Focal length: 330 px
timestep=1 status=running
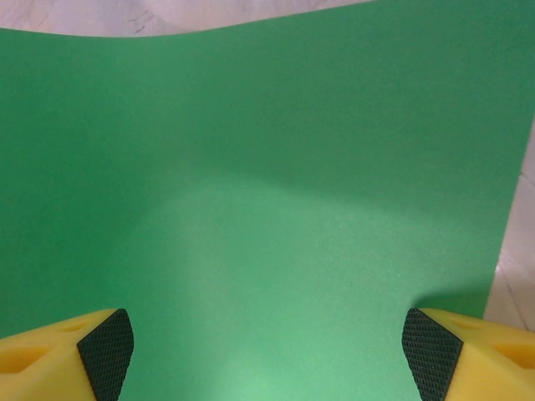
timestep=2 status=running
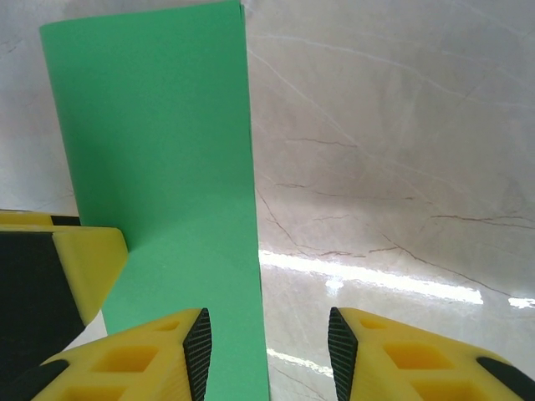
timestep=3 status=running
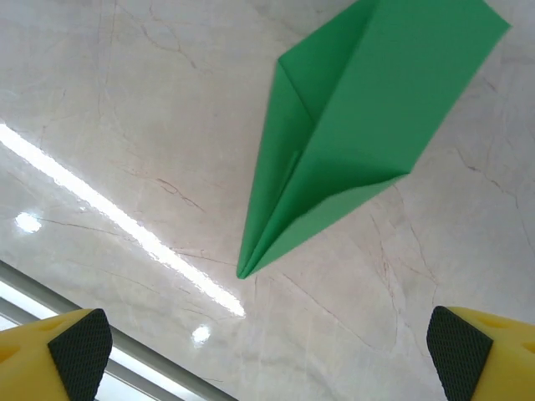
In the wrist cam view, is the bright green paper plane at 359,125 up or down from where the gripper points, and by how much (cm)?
2.9 up

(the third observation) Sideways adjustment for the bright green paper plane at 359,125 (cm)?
5.2 to the right

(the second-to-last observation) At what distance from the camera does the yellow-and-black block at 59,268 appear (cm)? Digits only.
10.9

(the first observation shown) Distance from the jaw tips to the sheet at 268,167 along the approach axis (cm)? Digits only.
3.6

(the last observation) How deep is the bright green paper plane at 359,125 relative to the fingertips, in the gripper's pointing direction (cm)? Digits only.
11.8

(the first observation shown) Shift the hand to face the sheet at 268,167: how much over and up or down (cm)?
0.0 to the left / 3.4 up

